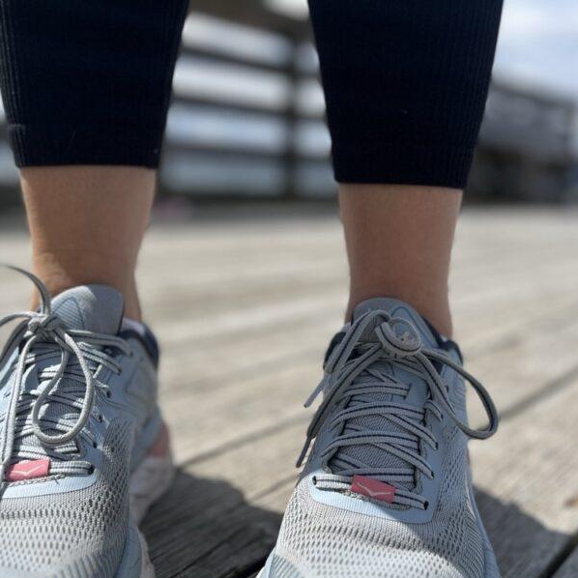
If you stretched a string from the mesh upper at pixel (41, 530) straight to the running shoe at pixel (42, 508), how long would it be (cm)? About 1.4 cm.
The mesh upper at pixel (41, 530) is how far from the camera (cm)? Somewhere near 56.4 cm.
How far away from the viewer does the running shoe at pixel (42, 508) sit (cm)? The camera is 57.5 cm from the running shoe at pixel (42, 508).
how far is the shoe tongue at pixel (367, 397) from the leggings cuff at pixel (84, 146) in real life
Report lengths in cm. About 19.4 cm.
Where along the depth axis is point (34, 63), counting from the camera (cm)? Roughly 64.5 cm.
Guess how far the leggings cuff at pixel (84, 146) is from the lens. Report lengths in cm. The depth is 65.9 cm.
